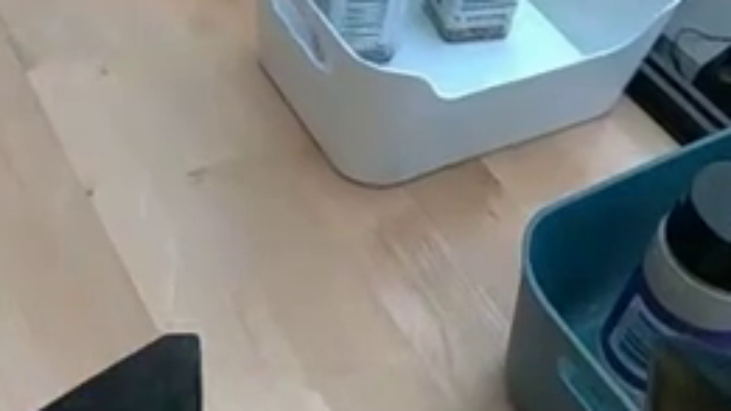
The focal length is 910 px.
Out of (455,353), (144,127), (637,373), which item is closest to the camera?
(637,373)

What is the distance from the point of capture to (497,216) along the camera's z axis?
44.8 centimetres

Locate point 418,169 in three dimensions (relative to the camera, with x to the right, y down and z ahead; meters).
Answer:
(0.026, -0.018, 0.444)

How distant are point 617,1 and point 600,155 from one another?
0.088 metres

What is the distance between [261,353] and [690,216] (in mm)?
176

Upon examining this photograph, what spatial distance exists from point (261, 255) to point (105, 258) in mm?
69

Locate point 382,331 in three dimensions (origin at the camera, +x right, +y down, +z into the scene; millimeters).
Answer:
(7, 55, 393)

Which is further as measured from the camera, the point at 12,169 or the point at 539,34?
the point at 539,34

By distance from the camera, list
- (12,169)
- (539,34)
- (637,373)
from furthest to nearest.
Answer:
1. (539,34)
2. (12,169)
3. (637,373)

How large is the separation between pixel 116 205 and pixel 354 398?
5.63 inches

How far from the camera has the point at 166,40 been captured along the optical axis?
49.6 centimetres

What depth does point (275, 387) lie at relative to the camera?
36.7cm

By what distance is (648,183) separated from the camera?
379 mm

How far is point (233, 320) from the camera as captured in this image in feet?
1.265

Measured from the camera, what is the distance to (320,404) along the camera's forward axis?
366mm

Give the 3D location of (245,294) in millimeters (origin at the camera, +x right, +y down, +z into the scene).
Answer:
(-53, 39, 395)

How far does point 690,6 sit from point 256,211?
1.930 metres

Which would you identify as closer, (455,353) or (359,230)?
(455,353)

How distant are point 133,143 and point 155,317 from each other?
10.2cm

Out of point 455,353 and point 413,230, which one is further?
point 413,230

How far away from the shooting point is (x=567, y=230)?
1.184 ft

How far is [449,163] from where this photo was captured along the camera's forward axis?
1.503ft

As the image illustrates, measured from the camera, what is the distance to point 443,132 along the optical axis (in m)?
0.429
